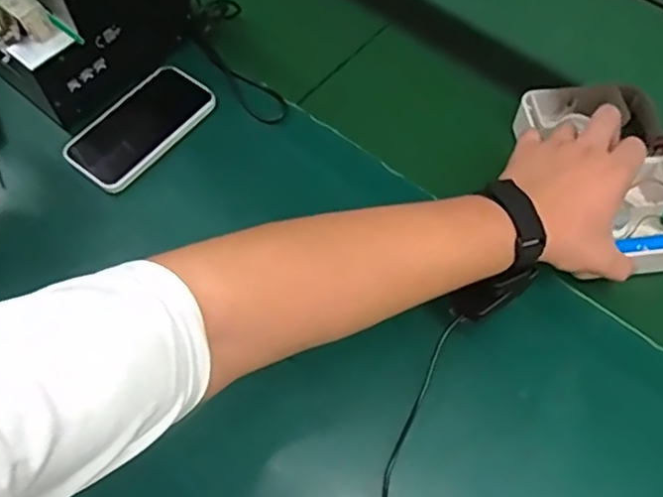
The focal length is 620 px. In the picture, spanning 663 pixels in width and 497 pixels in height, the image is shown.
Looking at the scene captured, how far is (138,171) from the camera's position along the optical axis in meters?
0.609

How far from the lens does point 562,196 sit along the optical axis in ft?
1.524

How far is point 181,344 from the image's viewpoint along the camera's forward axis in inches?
12.78

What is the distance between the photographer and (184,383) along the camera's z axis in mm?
335

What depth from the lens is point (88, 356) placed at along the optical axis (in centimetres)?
29.6

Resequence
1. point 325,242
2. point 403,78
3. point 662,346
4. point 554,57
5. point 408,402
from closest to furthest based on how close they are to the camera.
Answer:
1. point 325,242
2. point 408,402
3. point 662,346
4. point 403,78
5. point 554,57

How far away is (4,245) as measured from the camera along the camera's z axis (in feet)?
1.898

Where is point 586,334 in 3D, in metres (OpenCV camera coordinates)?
(0.220, 0.076, 0.526)

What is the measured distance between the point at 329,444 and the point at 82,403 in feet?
0.788

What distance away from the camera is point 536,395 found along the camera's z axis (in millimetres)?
501

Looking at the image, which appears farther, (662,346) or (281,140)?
(281,140)

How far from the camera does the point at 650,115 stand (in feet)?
2.025

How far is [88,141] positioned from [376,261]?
1.318 ft

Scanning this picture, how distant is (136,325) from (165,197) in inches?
12.91

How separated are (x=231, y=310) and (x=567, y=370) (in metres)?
0.310

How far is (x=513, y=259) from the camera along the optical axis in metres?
0.446

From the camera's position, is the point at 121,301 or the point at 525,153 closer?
the point at 121,301

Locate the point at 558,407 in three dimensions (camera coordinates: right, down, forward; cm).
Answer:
(18.7, 13.2, 49.8)

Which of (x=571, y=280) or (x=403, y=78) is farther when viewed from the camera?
(x=403, y=78)

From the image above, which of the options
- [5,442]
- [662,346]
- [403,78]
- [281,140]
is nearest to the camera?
[5,442]

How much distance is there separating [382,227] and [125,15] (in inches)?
14.69

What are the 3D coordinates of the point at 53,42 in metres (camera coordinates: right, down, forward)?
(-0.255, -0.186, 0.584)

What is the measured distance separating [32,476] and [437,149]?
594mm
